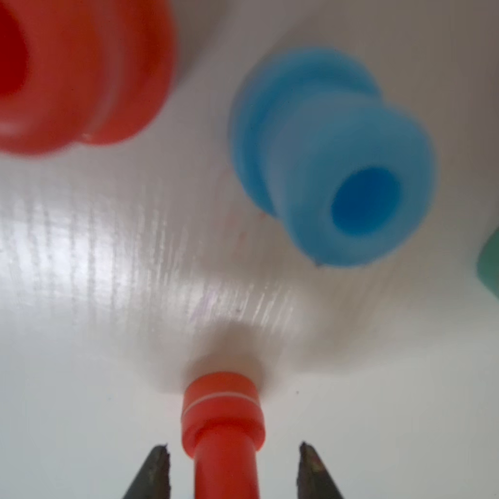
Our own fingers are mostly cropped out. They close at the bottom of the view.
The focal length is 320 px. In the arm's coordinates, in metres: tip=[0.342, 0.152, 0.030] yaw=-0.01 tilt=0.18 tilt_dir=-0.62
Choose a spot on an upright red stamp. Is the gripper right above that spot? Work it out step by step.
Upright red stamp: at (222, 411)
Where the gripper would land: (235, 468)
Offset right in the image ≈ -0.003 m
Offset up in the image ≈ 0.013 m
Image right, in the arm's axes = (cos(yaw), sin(yaw)) = (cos(-0.01), sin(-0.01)) = (1.000, -0.010)
Image up, in the arm's axes = (-sin(yaw), cos(yaw)) = (0.010, 1.000)
Move = offset right × image right + offset up × image up = -0.003 × (1.000, -0.010) + 0.013 × (0.010, 1.000) = (-0.003, 0.013) m
Target = tip + move = (0.342, 0.152) + (-0.003, 0.013) = (0.339, 0.165) m
Distance to move = √((-0.003)² + 0.013²) = 0.013 m
Lined up (within 0.02 m)? 0.013 < 0.02, so yes
